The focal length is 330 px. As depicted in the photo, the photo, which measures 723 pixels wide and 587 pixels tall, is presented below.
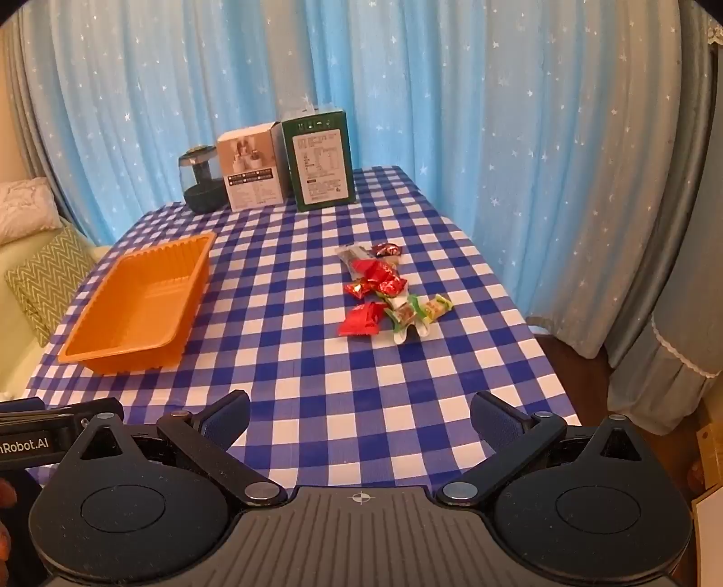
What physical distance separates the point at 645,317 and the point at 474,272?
3.305ft

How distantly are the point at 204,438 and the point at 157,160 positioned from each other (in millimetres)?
1327

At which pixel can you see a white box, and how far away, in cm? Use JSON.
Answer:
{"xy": [253, 167], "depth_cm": 69.3}

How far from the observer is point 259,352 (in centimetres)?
40.2

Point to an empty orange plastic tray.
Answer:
(82, 352)

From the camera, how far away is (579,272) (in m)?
1.092

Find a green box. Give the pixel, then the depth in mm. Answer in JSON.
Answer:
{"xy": [321, 160], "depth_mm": 630}

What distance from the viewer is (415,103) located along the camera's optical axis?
2.694 feet

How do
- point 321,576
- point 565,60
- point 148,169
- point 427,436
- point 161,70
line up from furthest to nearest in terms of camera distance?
point 148,169, point 161,70, point 565,60, point 427,436, point 321,576

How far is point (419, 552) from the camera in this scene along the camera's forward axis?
0.133 feet

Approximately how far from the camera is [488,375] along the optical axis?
1.125 feet

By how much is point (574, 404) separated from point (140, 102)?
1.968 m

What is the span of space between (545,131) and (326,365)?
0.896m

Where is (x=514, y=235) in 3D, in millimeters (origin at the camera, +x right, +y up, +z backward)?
(489, 247, -979)

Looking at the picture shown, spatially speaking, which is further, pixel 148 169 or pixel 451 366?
pixel 148 169

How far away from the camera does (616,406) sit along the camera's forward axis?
101.4 cm

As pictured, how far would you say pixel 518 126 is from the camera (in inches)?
29.97

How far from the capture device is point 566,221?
38.38 inches

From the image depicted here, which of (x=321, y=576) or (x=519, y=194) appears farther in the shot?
(x=519, y=194)

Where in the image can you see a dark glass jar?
[201, 181]

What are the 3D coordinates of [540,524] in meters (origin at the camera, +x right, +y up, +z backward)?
(0.029, -0.034, -0.041)
